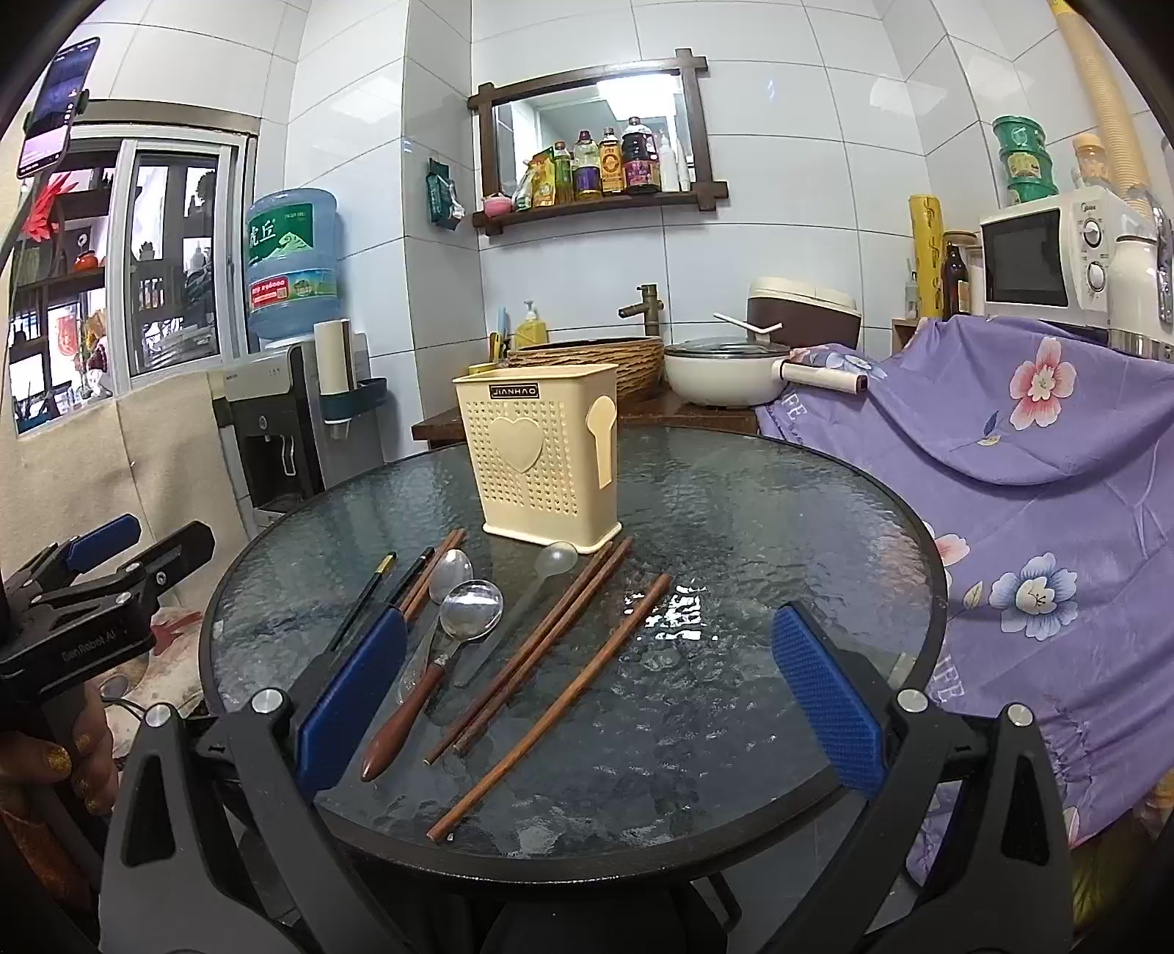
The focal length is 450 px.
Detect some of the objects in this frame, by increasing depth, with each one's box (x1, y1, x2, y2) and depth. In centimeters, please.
- wooden chopstick: [427, 574, 671, 842], 14.8 cm
- wooden chopstick: [453, 537, 632, 755], 20.0 cm
- wooden chopstick: [403, 528, 467, 624], 33.3 cm
- grey spoon: [395, 548, 474, 704], 34.8 cm
- grey spoon: [453, 542, 578, 688], 36.7 cm
- beige plastic utensil holder: [453, 363, 621, 553], 37.7 cm
- blue water bottle: [246, 188, 341, 341], 83.8 cm
- white electric pot: [664, 338, 790, 408], 85.7 cm
- brown wicker basket: [506, 337, 663, 399], 98.1 cm
- wood framed mirror: [468, 48, 729, 235], 115.4 cm

